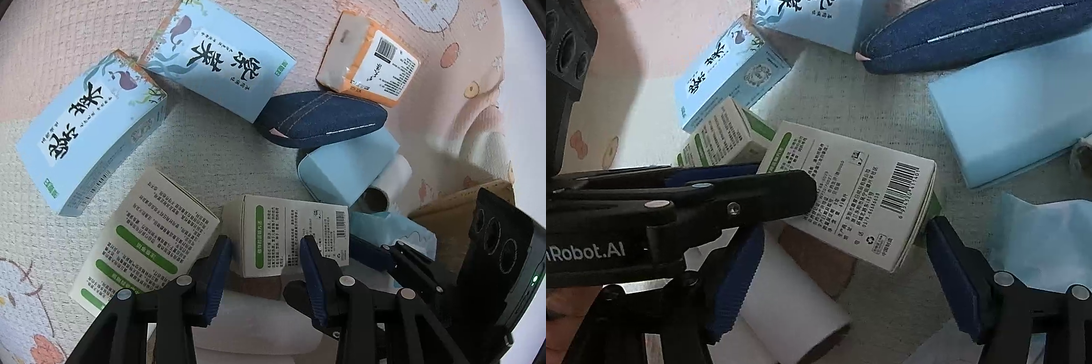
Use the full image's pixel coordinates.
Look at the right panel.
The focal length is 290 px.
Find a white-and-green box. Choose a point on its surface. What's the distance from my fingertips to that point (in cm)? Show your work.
Where the fingertips would meet: pixel (843, 219), depth ≈ 12.9 cm
White-and-green box: pixel (850, 196), depth ≈ 11.1 cm
Forward = object depth − fingertip depth = 11.1 − 12.9 = -1.8 cm
Right of the fingertips ≈ 0.3 cm
Down from the fingertips ≈ -1.4 cm
Straight-line distance = √(forward² + right² + down²) = √((-1.8)² + 0.3² + (-1.4)²) = 2.3 cm
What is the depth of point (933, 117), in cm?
16.8
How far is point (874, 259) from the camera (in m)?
0.098
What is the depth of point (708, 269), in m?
0.079
